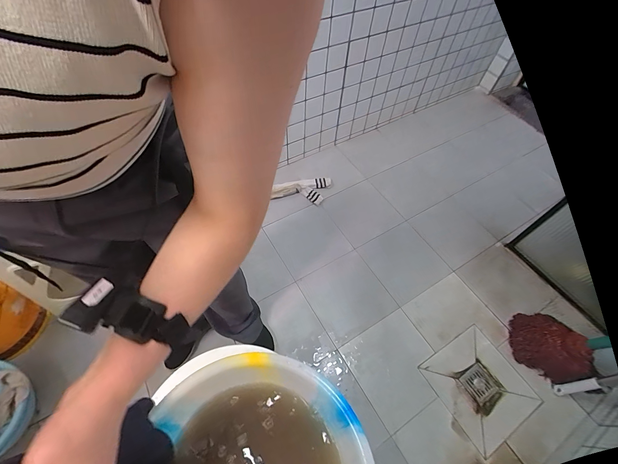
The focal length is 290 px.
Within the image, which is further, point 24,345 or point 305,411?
point 24,345

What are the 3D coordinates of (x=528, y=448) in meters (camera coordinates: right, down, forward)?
(0.666, 0.657, 0.875)

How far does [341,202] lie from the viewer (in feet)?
5.497

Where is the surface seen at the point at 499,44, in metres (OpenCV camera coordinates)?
(0.867, -0.853, 1.313)

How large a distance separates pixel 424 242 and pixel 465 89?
821mm

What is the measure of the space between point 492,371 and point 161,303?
1157 mm

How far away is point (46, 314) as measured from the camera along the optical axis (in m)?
0.982

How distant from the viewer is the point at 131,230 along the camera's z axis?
0.430 m

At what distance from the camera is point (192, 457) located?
1.534 feet

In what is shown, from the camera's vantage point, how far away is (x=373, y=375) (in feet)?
3.173

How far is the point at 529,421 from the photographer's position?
36.46 inches

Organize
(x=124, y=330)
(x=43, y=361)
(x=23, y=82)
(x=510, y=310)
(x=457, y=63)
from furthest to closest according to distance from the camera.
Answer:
1. (x=457, y=63)
2. (x=510, y=310)
3. (x=43, y=361)
4. (x=124, y=330)
5. (x=23, y=82)

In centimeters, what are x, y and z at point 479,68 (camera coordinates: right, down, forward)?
(81.1, -78.1, 137.7)

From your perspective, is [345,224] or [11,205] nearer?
[11,205]

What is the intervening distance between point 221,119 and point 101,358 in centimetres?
22.7

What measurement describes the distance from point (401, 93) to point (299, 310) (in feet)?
3.666

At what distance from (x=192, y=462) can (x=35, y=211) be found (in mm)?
433

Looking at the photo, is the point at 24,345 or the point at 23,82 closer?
the point at 23,82

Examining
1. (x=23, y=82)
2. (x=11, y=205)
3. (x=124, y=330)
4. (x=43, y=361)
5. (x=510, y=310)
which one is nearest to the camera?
(x=23, y=82)

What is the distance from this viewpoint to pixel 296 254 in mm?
1224

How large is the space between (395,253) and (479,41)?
102.3 centimetres

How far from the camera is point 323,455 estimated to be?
0.478 metres

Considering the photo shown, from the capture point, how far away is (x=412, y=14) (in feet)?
3.554
